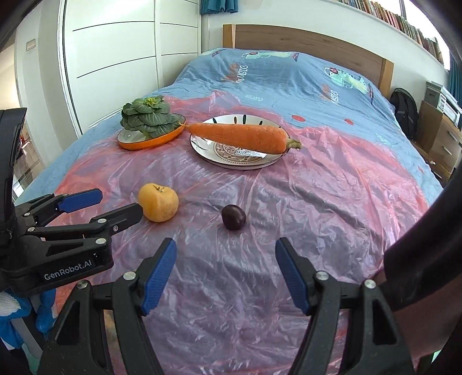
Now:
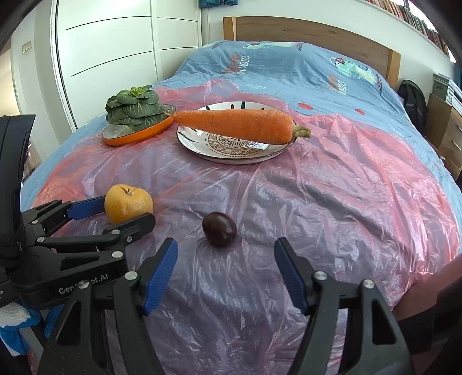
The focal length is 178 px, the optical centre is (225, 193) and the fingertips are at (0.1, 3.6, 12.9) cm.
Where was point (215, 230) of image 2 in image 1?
[231, 216]
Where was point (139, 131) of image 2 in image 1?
[155, 137]
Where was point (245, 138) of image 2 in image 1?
[247, 148]
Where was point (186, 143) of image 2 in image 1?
[199, 151]
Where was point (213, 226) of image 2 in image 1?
[230, 213]
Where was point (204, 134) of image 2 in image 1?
[212, 143]
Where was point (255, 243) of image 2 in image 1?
[259, 227]
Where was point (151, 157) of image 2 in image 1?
[169, 161]
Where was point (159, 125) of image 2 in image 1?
[172, 133]
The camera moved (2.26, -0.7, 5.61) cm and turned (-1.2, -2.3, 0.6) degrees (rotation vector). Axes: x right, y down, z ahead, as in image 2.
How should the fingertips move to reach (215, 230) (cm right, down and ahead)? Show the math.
In image 1: (231, 216)
Lens distortion: small
Corrected for the turn = (231, 216) rotated by (1.2, 2.3, -0.6) degrees = (238, 212)
Parallax in x = 238 - 215 = 23 px
Pixels from centre = 238 - 225 = 13 px
Depth = (focal length × move right - pixels from centre × move ahead) / parallax = (178 × 2.26 - 13 × 5.61) / 23 = (402.28 - 72.93) / 23 = 329.35 / 23 = 14.3 cm
Right of the camera = (x - centre x) × depth / focal length = (215 - 225) × 14.3 / 178 = -0.8 cm
Down from the camera = (y - centre y) × depth / focal length = (230 - 193) × 14.3 / 178 = 3.0 cm
Offset = (right, down, depth) - fingertips = (-0.8, 3.0, 14.3) - (0.1, 3.6, 12.9) = (-0.9, -0.6, 1.4) cm
Would the fingertips close on that exact spot? maybe
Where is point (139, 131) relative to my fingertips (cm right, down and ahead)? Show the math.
In image 1: (155, 137)
Lens distortion: too large to triangulate
Estimated depth ≈ 27.2 cm
Right of the camera ≈ -15.1 cm
Down from the camera ≈ -11.0 cm
Offset = (right, down, depth) - fingertips = (-15.1, -11.0, 27.2) - (0.1, 3.6, 12.9) = (-15.2, -14.6, 14.3) cm
Would the fingertips close on that exact spot? no
